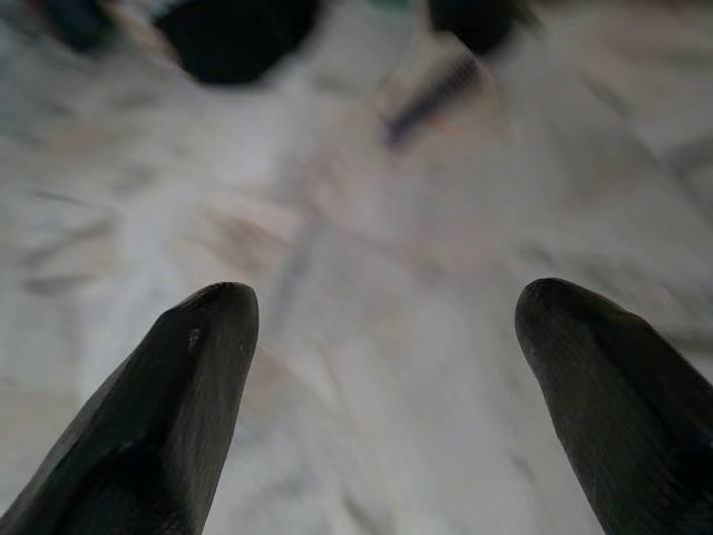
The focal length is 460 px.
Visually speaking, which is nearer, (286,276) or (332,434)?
(332,434)

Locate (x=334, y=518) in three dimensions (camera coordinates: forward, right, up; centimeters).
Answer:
(73.7, -4.2, -40.7)

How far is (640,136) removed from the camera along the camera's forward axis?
0.95m

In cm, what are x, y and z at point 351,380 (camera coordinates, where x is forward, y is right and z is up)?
(85.6, -1.7, -21.0)

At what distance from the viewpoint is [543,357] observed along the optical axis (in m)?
0.09

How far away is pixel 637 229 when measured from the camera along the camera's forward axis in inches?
33.94

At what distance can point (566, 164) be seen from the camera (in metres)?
0.97

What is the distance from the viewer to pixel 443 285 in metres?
0.90

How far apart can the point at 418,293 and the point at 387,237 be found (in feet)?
0.52

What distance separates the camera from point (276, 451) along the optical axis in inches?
32.34

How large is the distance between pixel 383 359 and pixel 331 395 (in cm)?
11.9

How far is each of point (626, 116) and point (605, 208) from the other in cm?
26.2

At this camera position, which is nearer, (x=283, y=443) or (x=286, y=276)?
(x=283, y=443)

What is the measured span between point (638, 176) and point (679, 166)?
7.7cm

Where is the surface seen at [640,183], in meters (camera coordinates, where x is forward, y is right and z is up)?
(0.900, 0.561, 0.173)

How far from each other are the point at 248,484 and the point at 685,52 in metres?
1.34

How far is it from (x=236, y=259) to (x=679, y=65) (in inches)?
44.34

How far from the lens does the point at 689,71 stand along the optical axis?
1.01m

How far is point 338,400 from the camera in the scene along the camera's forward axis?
845mm

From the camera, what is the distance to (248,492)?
79.2 cm
